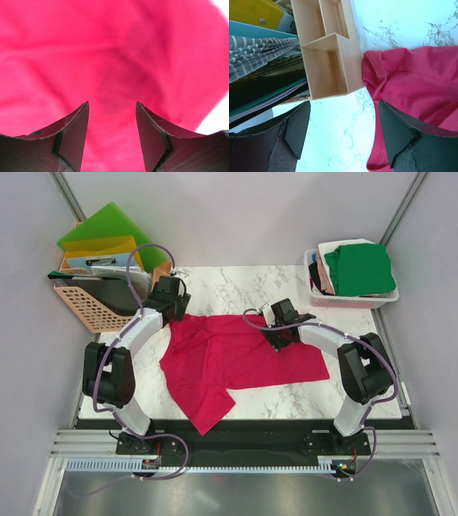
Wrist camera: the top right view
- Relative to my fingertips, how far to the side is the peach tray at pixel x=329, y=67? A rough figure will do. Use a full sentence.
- The off-center distance of the peach tray at pixel x=329, y=67 from the gripper centerline is 3 cm left.
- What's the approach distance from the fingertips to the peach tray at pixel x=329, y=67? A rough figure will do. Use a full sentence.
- The remaining forward travel before the fingers are even with the peach tray at pixel x=329, y=67 is 12 cm.
